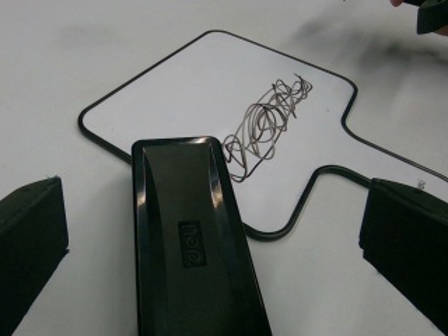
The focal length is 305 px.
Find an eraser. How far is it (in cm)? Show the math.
Pixel: (191, 237)
Edge pixels: (137, 240), (244, 235)
Size in the image = sqrt((244 - 137)^2 + (240 - 235)^2) = 107 px
True size: about 4.8 cm
Depth = focal length * true size / size in the image = 305 * 4.8 / 107 = 13.7 cm
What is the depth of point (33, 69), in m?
0.259
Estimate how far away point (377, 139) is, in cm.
24.1
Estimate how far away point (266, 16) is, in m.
0.378
